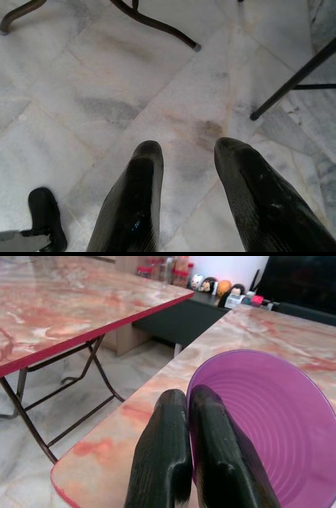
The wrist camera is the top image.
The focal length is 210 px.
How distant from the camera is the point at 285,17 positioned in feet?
2.662

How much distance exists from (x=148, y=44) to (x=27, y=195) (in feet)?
1.932

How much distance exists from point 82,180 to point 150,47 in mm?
471

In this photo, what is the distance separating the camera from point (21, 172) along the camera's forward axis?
617 mm

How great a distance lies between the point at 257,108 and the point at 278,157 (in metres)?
0.172

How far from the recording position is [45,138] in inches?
24.96

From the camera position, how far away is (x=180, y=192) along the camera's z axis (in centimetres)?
64.1

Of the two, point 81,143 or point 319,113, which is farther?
point 319,113

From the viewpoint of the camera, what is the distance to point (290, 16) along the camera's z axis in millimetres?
818

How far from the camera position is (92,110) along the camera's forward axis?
0.655m

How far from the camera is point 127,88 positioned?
26.44 inches

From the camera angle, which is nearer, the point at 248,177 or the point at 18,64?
the point at 248,177

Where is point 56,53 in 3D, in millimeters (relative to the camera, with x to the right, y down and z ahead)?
(-361, -225, 676)

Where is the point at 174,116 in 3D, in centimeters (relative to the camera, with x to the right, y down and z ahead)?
(1.8, -2.3, 66.8)

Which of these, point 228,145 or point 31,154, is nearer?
point 228,145

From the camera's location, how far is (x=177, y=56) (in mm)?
697

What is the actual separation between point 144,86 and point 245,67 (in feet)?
1.142

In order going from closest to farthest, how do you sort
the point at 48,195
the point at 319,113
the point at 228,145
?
the point at 228,145, the point at 48,195, the point at 319,113

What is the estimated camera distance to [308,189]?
0.676 meters

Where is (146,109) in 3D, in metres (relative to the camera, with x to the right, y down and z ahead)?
(-0.071, -0.044, 0.665)

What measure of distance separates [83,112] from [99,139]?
9.9 centimetres

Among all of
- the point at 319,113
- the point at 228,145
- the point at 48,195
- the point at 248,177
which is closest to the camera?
the point at 248,177

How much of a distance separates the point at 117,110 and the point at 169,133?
0.593ft
